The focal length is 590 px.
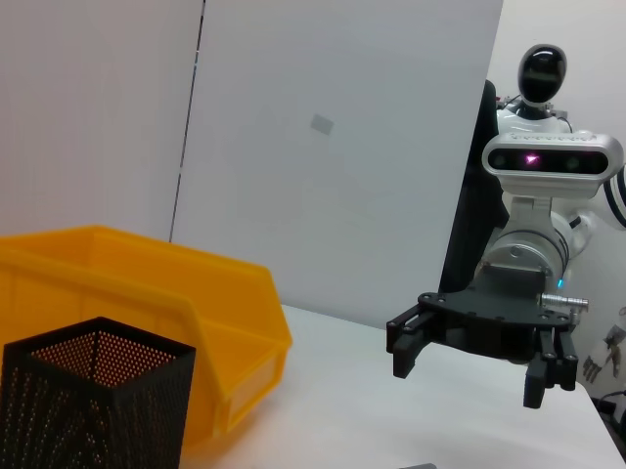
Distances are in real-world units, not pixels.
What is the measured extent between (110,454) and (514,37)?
8.241 ft

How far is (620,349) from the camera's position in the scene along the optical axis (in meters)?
2.378

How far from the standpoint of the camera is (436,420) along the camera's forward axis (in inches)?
22.19

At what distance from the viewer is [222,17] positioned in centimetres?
82.9

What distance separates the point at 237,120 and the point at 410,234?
0.292 m

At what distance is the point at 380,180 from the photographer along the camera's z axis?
813mm

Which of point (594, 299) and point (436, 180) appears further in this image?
point (594, 299)

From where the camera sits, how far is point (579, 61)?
7.847 feet

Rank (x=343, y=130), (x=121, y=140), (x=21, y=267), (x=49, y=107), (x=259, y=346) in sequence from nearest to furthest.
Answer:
(x=21, y=267), (x=259, y=346), (x=49, y=107), (x=121, y=140), (x=343, y=130)

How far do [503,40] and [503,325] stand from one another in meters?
2.320

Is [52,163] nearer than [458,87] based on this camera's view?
Yes

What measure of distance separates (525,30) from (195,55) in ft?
6.475

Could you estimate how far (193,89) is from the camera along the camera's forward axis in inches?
33.56

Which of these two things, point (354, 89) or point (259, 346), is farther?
point (354, 89)

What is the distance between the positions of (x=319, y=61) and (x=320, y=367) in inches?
16.35

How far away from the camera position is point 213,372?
393 millimetres

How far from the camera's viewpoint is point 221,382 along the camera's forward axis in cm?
39.6

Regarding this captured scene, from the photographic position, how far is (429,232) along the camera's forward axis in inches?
31.84

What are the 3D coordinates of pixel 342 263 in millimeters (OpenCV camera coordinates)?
(51, 37, 840)

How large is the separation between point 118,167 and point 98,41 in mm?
151

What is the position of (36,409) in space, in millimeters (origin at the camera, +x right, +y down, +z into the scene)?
(-132, 85, 295)

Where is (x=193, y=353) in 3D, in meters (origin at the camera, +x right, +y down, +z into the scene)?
(-0.063, 0.065, 0.332)

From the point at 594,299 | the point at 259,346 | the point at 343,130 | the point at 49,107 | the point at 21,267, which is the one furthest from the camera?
the point at 594,299
